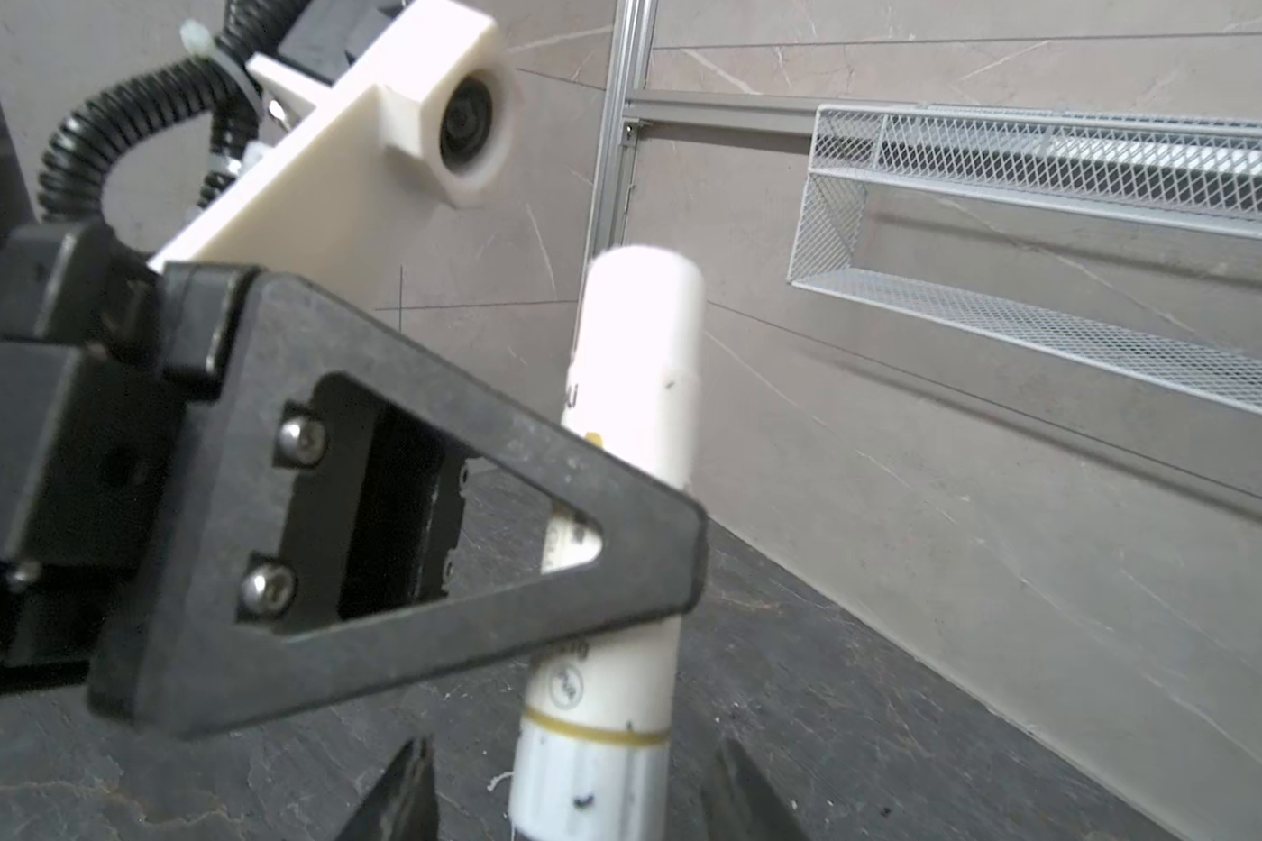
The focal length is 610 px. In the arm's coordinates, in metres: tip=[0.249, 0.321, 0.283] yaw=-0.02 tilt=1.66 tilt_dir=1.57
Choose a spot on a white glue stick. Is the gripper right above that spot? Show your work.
White glue stick: pixel (598, 702)
Spot straight below the gripper: (568, 765)
Offset right in the image ≈ 0.003 m
Offset up in the image ≈ 0.002 m
Image right, in the arm's axes = (cos(yaw), sin(yaw)) = (cos(-0.02), sin(-0.02)) = (1.000, -0.020)
Image up, in the arm's axes = (-sin(yaw), cos(yaw)) = (0.020, 1.000)
Move = offset right · image right + offset up · image up = 0.003 · (1.000, -0.020) + 0.002 · (0.020, 1.000) = (0.003, 0.002) m
Goal = tip + move = (0.249, 0.321) + (0.003, 0.002) = (0.252, 0.323) m
Distance to move = √(0.003² + 0.002²) = 0.004 m
Lined up (within 0.02 m)? 0.004 < 0.02, so yes
